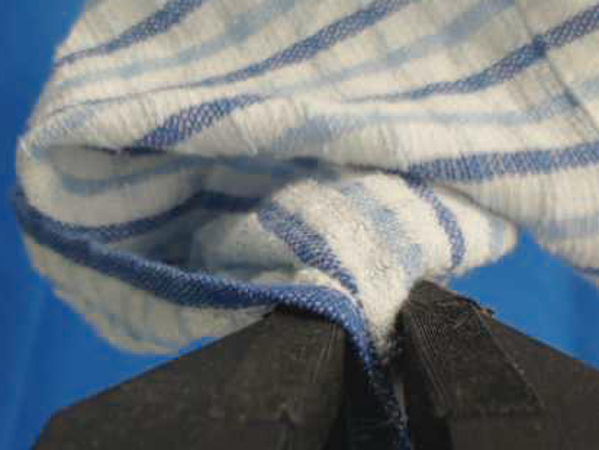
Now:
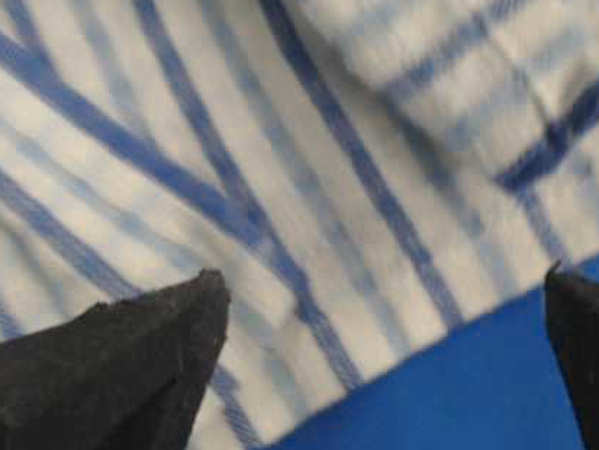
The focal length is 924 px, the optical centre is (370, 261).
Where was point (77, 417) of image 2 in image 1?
on the gripper
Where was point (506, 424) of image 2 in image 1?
out of view
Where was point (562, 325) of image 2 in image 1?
on the gripper
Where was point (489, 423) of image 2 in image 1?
out of view
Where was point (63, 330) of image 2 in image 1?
on the gripper
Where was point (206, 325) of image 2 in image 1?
on the gripper
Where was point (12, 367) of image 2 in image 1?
on the gripper
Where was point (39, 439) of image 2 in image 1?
on the gripper
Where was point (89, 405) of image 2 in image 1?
on the gripper
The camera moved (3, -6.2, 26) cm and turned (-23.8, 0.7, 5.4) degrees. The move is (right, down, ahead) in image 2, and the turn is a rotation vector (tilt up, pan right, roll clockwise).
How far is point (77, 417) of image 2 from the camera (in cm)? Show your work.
Same point in image 1: it moves with the camera, so can't triangulate
Estimated depth ≈ 10.6 cm
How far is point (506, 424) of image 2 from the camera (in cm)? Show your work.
Same point in image 1: out of view, so can't triangulate
Estimated depth ≈ 22.2 cm
